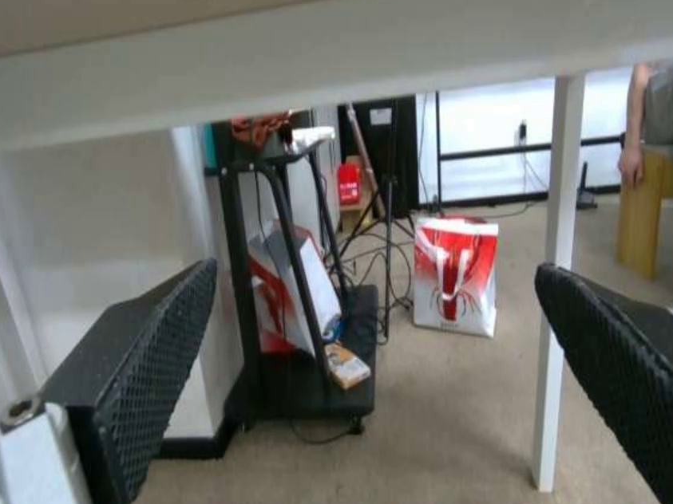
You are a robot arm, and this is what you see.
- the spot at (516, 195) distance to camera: 9.2 ft
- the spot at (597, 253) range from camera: 6.2 ft
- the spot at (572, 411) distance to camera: 3.3 ft
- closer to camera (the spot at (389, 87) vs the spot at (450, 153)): the spot at (389, 87)
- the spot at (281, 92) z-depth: 0.8 ft
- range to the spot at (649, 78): 5.0 ft
